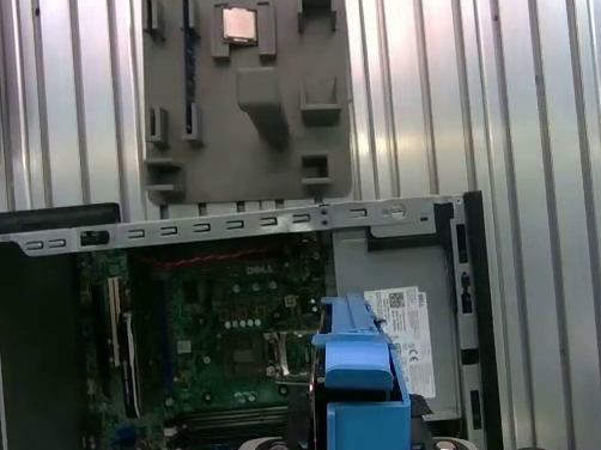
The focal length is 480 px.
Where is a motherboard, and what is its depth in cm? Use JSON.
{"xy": [199, 329], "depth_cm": 46.7}
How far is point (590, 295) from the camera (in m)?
0.490
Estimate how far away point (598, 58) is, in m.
0.495
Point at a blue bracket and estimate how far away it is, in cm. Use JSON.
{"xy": [366, 431], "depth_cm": 12.0}
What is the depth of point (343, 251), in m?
0.329
